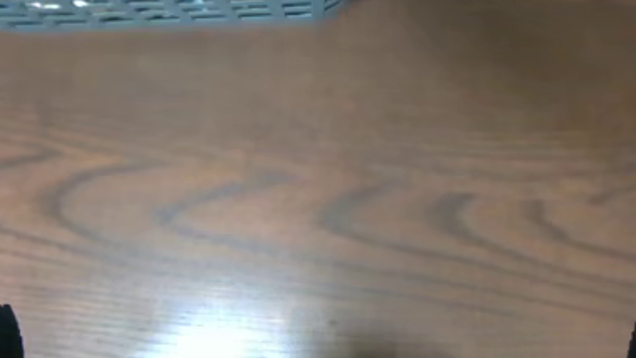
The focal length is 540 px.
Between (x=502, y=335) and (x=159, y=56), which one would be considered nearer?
(x=502, y=335)

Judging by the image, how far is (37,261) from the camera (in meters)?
0.47

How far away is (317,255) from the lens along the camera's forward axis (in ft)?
1.49

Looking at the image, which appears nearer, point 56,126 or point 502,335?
point 502,335

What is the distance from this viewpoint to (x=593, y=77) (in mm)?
456

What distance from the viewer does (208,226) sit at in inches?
18.15

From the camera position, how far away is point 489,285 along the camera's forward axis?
0.45 metres

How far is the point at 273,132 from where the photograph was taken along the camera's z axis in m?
0.47

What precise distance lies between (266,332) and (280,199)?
0.11m

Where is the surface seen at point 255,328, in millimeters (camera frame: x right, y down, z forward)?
(-51, 122, 452)

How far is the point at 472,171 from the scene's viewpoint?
1.490 feet

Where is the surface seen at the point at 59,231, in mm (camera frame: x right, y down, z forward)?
(-218, 44, 466)

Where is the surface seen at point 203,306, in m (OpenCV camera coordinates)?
(-0.094, 0.105, 0.455)

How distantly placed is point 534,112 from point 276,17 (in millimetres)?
234

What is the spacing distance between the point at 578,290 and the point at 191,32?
15.50 inches

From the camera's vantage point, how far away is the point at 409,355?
44.4 centimetres

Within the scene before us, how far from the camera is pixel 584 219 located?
446 mm

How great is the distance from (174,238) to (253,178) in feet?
0.27

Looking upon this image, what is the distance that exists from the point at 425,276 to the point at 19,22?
0.39 meters

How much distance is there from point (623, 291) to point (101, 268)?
0.43m
